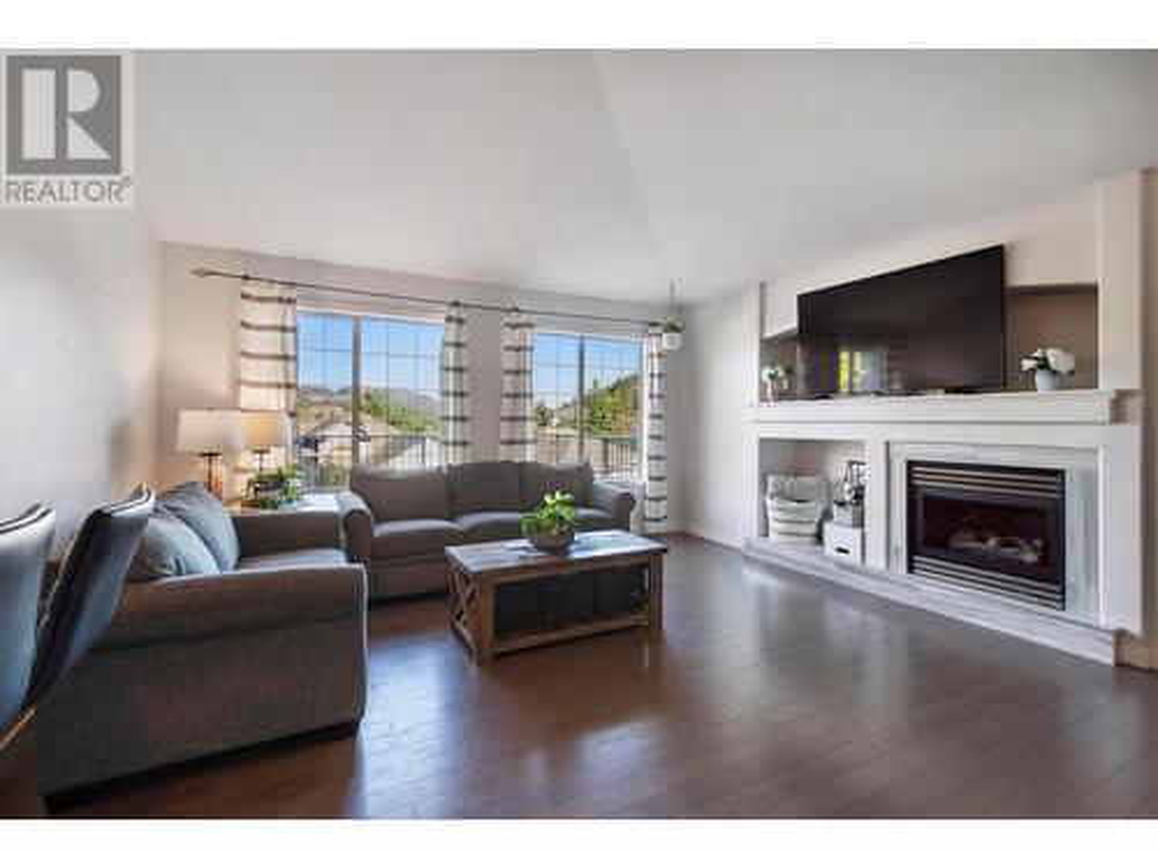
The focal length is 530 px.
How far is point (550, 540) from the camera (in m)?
2.912
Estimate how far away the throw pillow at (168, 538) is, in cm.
188.6
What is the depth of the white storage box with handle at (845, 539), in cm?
396.1
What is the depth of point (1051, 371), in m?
2.949
